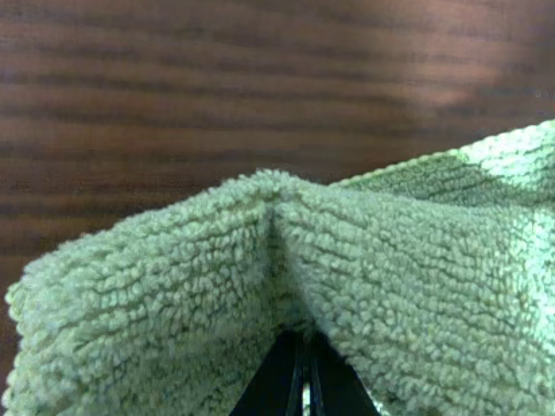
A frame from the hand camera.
Relative to the camera, the surface at (101, 377) sits at a depth of 7.5 cm.
Of the two, the surface at (35, 304) and the surface at (423, 96), the one nearest the camera is the surface at (35, 304).
The straight-line distance between the surface at (423, 96) and the surface at (540, 218) is 3.9 cm.
Measured from the camera, the surface at (372, 280) is 8.4 cm away.
distance from the surface at (372, 280) to the surface at (101, 377) is roughly 5.0 cm
Looking through the camera, the surface at (540, 218) is about 9.5 cm away.
The 3D distance between the surface at (306, 299) and the surface at (519, 256) comes to 4.8 cm.
The distance between the lens and the surface at (519, 256) is 9.2 cm.
